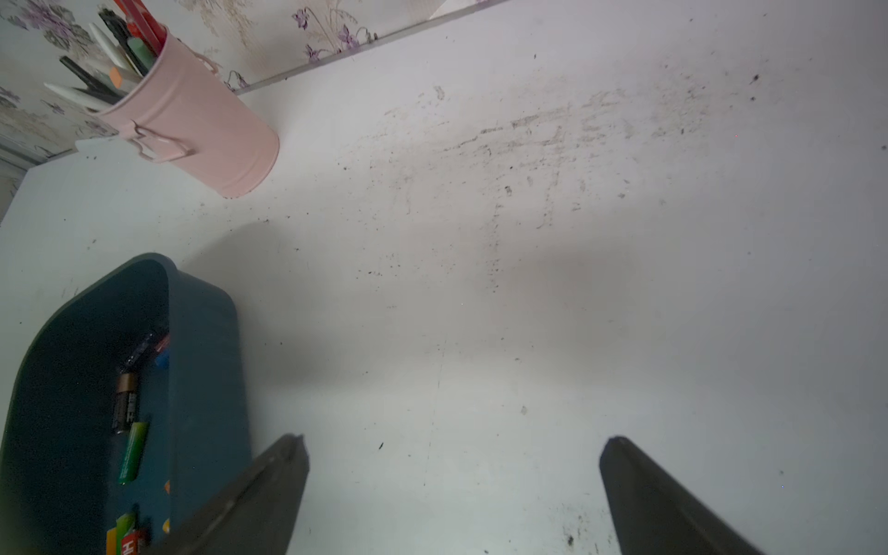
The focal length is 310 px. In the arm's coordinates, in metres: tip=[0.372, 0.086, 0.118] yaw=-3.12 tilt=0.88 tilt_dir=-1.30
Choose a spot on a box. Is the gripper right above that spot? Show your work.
Box: at (202, 337)
Spot straight below the gripper: (497, 432)
Gap right in the picture ≈ -0.205 m
Gap up in the picture ≈ 0.056 m
Picture right, in the arm's axes = (cos(yaw), sin(yaw)) = (cos(-3.12), sin(-3.12)) = (-1.000, -0.022)
Picture up, in the arm's axes = (-sin(yaw), cos(yaw)) = (0.022, -1.000)
Move = gap right × picture right + gap up × picture up = -0.205 × (-1.000, -0.022) + 0.056 × (0.022, -1.000) = (0.206, -0.051) m
New position = tip + move = (0.372, 0.086) + (0.206, -0.051) = (0.578, 0.035) m
Length of the move = √(0.206² + (-0.051)²) = 0.212 m
Lined up (within 0.02 m)? 0.212 ≥ 0.02, so no
